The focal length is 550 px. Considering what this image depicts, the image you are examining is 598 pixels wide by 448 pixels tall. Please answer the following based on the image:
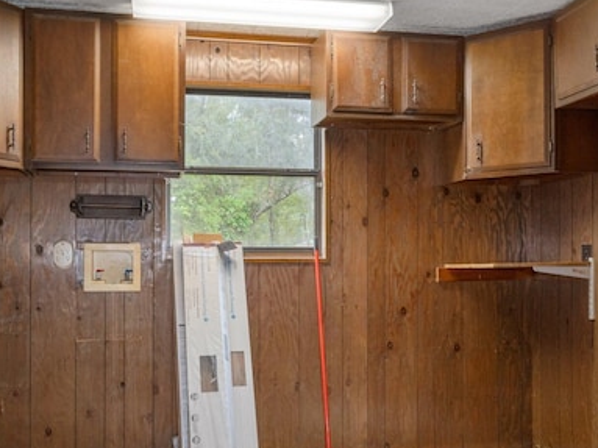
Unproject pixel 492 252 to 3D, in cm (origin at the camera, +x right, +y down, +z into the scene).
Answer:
(120, 18, 359)

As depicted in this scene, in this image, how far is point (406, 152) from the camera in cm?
352

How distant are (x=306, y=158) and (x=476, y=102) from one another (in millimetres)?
986

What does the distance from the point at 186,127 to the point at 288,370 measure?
155 cm

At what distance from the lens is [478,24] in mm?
3157

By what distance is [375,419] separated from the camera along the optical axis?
131 inches

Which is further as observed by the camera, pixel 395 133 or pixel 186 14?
pixel 395 133

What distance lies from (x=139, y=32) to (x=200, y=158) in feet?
2.49

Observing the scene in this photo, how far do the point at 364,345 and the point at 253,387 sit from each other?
74 cm

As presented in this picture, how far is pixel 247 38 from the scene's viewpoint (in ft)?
10.8

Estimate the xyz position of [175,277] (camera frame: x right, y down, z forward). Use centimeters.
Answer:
(-62, 27, 271)

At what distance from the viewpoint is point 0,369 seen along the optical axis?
284 cm

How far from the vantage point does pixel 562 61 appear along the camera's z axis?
9.86 ft

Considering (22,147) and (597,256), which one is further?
(597,256)

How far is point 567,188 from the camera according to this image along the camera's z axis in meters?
3.41

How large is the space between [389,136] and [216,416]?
77.5 inches

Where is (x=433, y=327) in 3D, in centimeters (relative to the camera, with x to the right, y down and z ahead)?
(82, 64, 347)

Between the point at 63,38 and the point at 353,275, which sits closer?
the point at 63,38

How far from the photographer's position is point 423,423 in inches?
134

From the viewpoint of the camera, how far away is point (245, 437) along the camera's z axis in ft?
8.88

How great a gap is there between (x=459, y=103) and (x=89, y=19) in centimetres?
203
